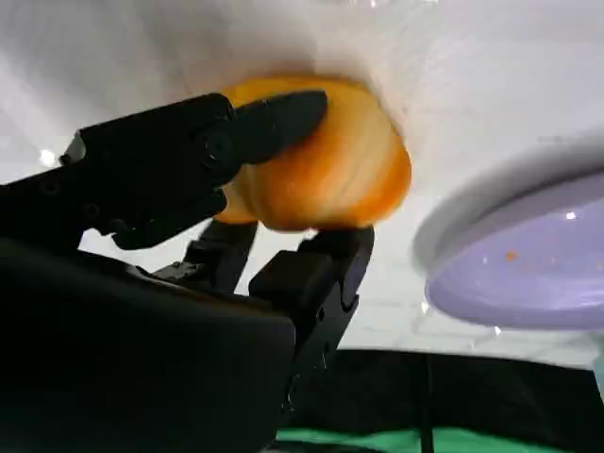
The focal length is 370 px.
Estimate depth: the plate at [514, 273]. ~254 mm
Estimate the camera's range to pixel [394, 88]. ~138 mm
Please determine how far apart pixel [505, 274] and the plate at [514, 273] are. ~6 mm
